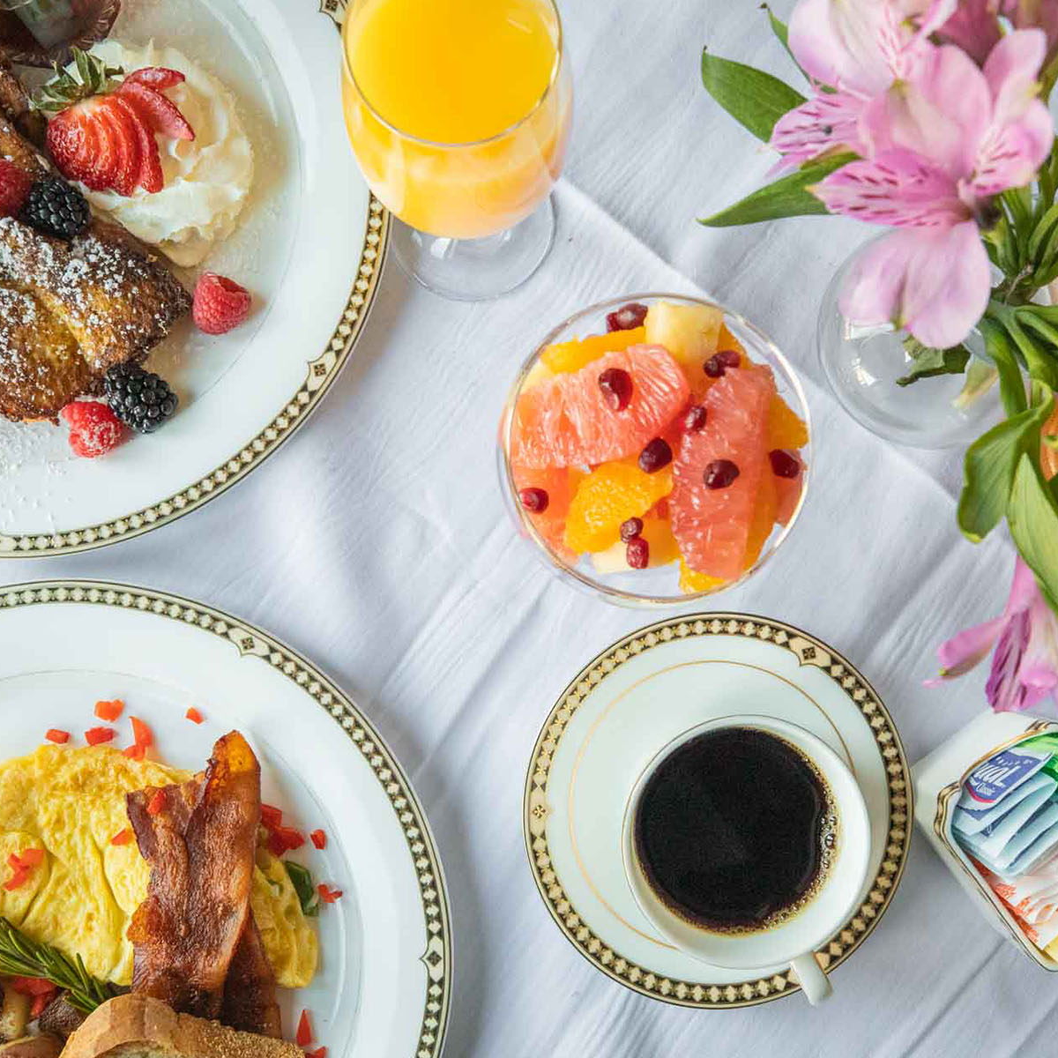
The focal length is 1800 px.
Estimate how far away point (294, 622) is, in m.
0.738
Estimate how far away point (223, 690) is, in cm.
72.0
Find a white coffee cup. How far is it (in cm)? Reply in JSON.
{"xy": [812, 915], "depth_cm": 67.6}
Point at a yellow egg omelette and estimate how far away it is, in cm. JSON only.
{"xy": [52, 888], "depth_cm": 71.5}
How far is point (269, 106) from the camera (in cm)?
74.1
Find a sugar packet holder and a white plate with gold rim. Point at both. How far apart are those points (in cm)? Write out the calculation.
Sugar packet holder: pixel (997, 788), depth ≈ 66.5 cm
White plate with gold rim: pixel (642, 726), depth ≈ 71.4 cm
Difference across the image ≈ 12.9 cm
Depth difference = 71.4 - 66.5 = 4.9 cm
Total distance = sqrt(difference across the image^2 + depth difference^2) = sqrt(12.9^2 + 4.9^2) = 13.8 cm
